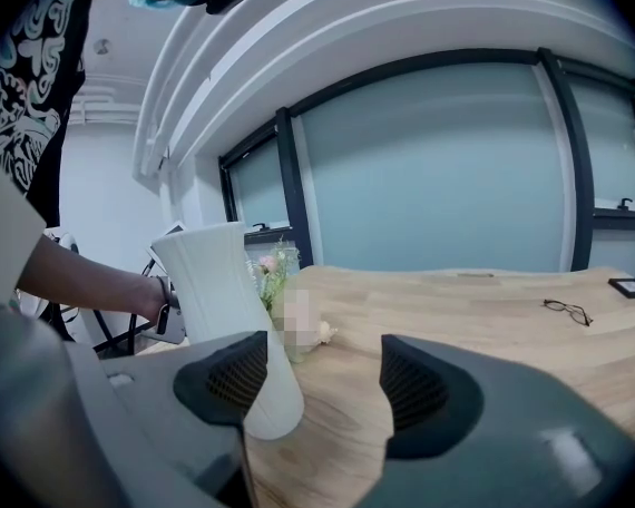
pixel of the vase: (222, 296)
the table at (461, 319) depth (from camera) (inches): 11.1
